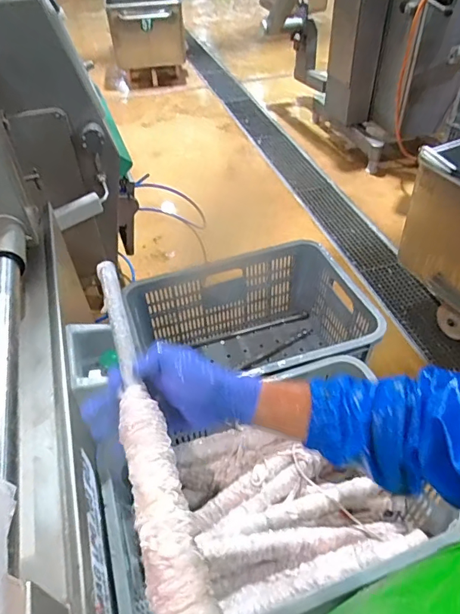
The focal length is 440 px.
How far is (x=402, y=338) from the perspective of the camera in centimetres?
190.2

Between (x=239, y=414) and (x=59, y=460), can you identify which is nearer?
(x=239, y=414)

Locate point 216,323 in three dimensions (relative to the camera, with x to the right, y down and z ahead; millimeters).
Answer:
(-38, 47, 1242)

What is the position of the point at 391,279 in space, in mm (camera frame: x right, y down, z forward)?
(838, -140, 2267)

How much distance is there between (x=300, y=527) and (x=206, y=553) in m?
0.170

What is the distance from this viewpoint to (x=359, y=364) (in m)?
0.855

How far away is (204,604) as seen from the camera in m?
0.331

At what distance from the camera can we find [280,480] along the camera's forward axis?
82.7cm

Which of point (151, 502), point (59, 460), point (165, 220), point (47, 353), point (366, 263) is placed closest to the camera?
point (151, 502)

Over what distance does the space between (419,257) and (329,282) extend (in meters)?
0.952

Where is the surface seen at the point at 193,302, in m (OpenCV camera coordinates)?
(-0.095, -0.012, 1.158)

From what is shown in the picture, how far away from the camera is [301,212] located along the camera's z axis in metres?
2.714

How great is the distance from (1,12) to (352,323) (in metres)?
1.233

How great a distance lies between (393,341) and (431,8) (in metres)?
1.619

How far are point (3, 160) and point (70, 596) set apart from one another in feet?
2.268

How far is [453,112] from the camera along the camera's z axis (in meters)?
2.364

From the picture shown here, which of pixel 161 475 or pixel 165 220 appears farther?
pixel 165 220

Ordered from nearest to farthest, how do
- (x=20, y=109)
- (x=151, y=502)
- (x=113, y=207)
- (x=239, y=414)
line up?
1. (x=151, y=502)
2. (x=239, y=414)
3. (x=20, y=109)
4. (x=113, y=207)

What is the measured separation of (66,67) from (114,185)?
0.441m

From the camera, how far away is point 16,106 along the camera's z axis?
1393 mm

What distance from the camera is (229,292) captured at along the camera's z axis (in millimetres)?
1170

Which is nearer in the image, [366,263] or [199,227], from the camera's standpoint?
[366,263]

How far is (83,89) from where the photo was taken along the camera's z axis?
1.385m
